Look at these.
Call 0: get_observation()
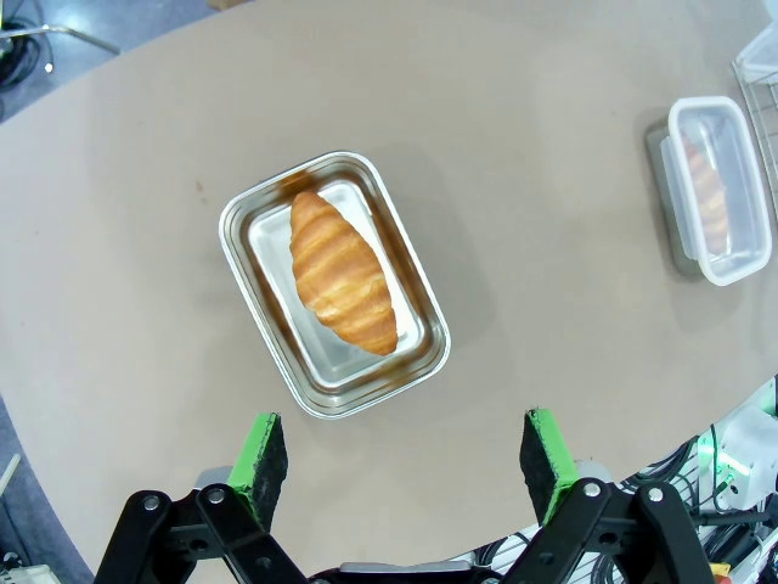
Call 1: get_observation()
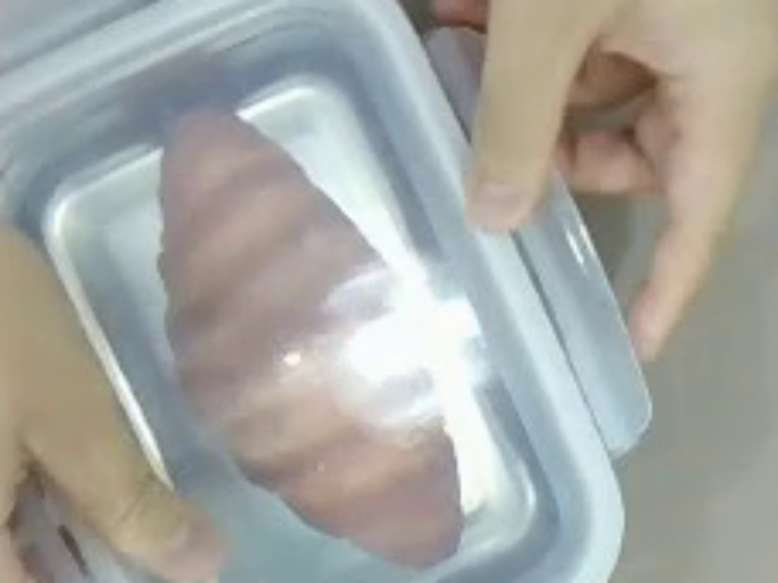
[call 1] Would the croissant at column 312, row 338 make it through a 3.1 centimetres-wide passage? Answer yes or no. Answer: No.
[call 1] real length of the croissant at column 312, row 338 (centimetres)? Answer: 13.0
